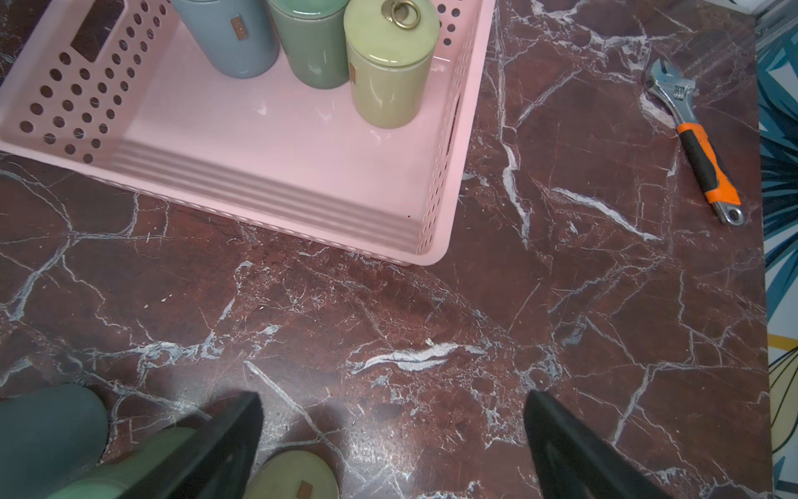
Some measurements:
In image coordinates, the gripper lies on the following side of the pink basket seen at [264, 151]: right.
to get centred horizontally in the frame, the blue canister seen at [231, 28] needs to go right.
the on-screen vertical direction for getting the blue canister seen at [231, 28] to the pink basket seen at [264, 151] is down
